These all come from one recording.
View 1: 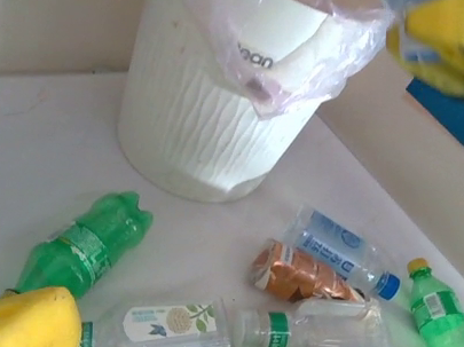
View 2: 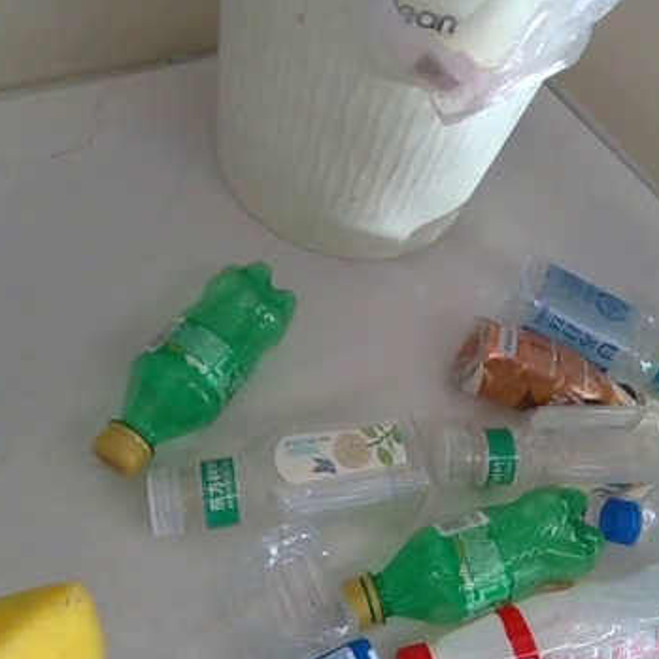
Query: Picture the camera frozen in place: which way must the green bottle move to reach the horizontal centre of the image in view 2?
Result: Left.
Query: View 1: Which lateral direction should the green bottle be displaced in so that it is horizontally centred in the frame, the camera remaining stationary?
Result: Right.
